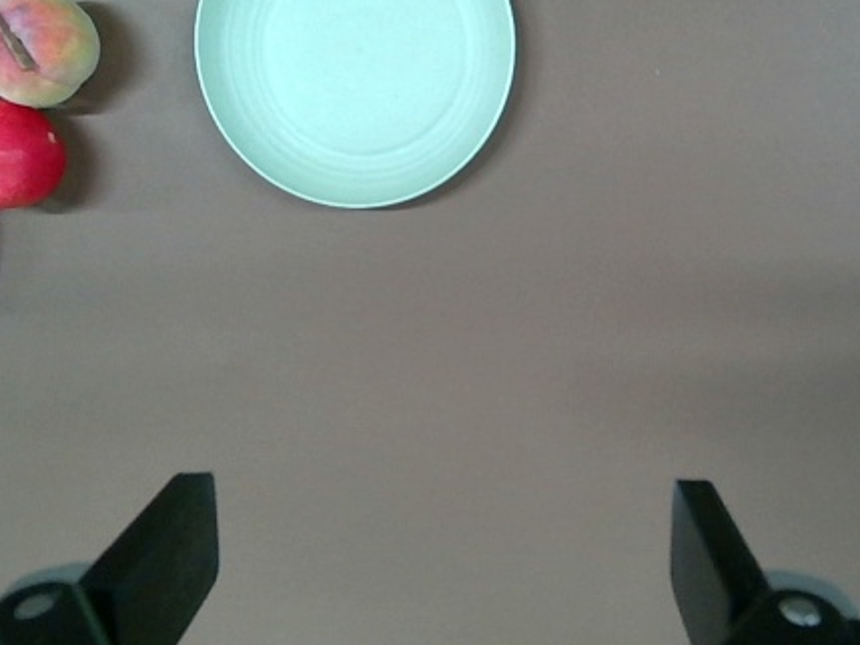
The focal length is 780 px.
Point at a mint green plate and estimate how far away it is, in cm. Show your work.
Pixel: (357, 23)
Edge pixels: (197, 43), (514, 43)
Apparent size = 514 - 197 = 317 px
Real size ≈ 22.4 cm
Depth = focal length × real size / apparent size = 780 × 22.4 / 317 = 55.1 cm
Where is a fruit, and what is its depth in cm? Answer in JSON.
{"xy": [31, 39], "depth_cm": 51.2}
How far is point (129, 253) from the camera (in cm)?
59.2
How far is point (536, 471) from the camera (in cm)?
58.9
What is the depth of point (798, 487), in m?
0.58
